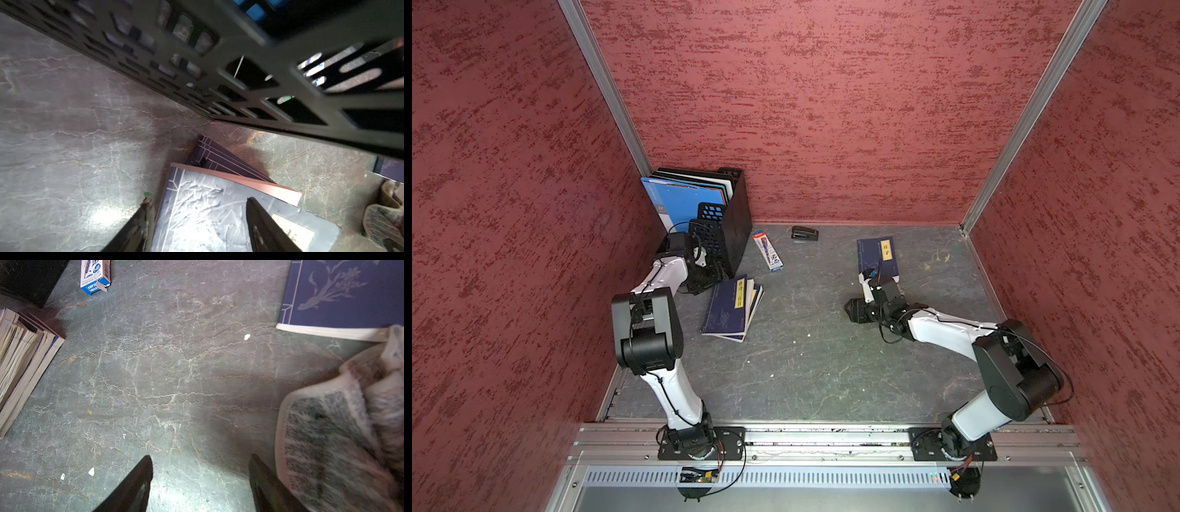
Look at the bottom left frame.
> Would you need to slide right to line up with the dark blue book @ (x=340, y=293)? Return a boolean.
True
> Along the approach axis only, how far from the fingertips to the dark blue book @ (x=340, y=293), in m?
0.090
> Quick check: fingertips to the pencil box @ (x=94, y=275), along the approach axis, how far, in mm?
228
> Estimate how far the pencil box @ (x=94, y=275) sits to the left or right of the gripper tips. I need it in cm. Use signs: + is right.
-18.0
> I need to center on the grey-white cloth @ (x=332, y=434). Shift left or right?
right
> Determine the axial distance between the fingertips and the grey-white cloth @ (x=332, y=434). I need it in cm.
2.3
